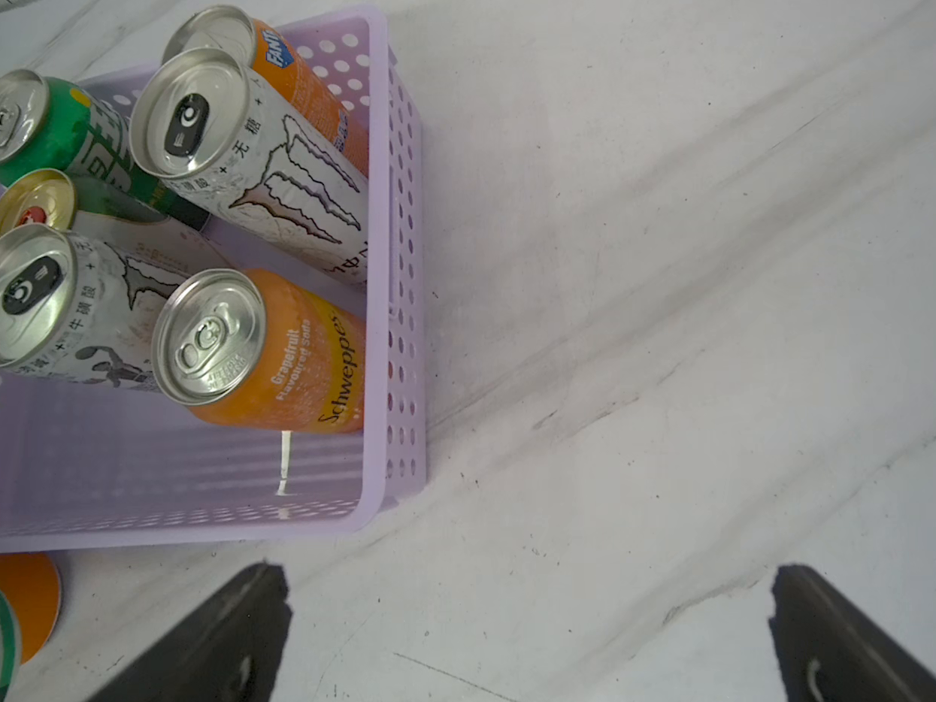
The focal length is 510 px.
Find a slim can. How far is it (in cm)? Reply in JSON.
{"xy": [225, 140], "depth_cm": 19.2}
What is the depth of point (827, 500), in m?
0.24
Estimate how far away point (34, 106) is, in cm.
26.9
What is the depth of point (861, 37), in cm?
30.1
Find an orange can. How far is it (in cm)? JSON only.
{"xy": [225, 30], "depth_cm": 25.1}
